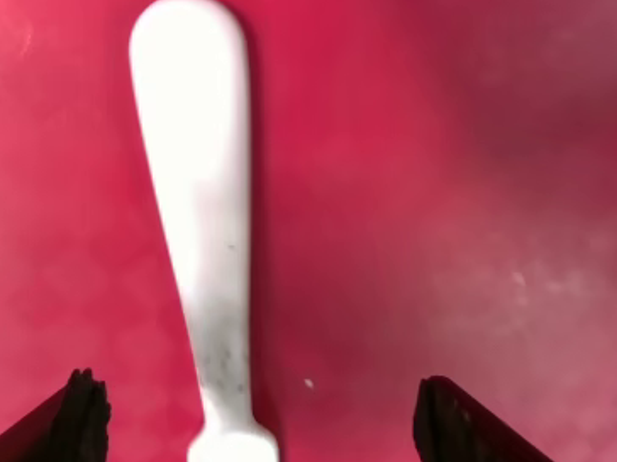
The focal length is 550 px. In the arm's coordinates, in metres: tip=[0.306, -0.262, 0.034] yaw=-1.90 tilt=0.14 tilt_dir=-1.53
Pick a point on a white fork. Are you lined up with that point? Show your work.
White fork: pixel (197, 229)
Going straight down, the gripper lands at: (241, 294)
Offset right in the picture ≈ -0.009 m
Offset up in the picture ≈ 0.018 m
Picture right, in the arm's axes = (cos(yaw), sin(yaw)) = (cos(-1.90), sin(-1.90)) = (-0.323, -0.946)
Picture up, in the arm's axes = (-sin(yaw), cos(yaw)) = (0.946, -0.323)
Move = offset right × picture right + offset up × picture up = -0.009 × (-0.323, -0.946) + 0.018 × (0.946, -0.323) = (0.020, 0.003) m
Goal = tip + move = (0.306, -0.262) + (0.020, 0.003) = (0.326, -0.259) m
Length of the move = √(0.020² + 0.003²) = 0.02022 m
Lined up (within 0.02 m)? 0.02022 ≥ 0.02, so no
